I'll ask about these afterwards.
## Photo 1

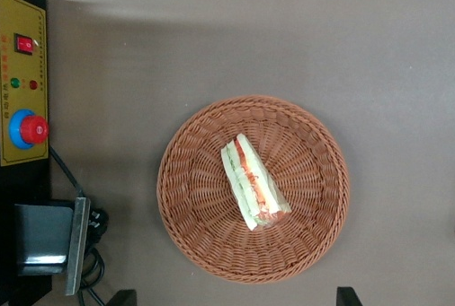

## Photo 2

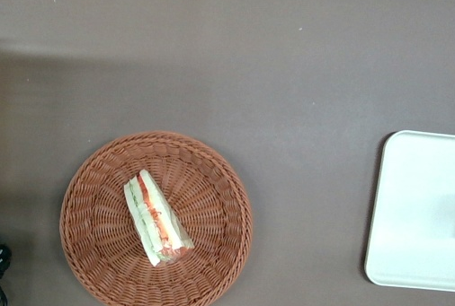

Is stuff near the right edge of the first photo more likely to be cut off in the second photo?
no
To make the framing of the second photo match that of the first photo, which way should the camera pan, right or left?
left
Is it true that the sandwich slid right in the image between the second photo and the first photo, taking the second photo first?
yes
